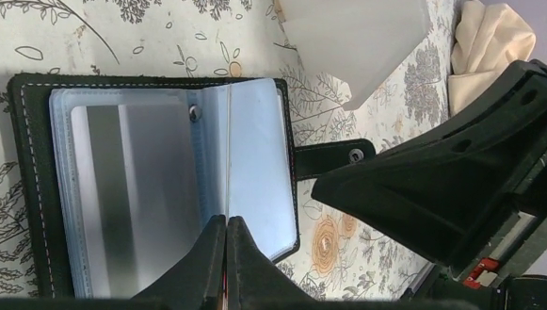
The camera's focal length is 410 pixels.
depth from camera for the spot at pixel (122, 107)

0.141 m

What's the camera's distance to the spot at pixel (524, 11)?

0.676 m

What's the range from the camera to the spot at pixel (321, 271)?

0.284 m

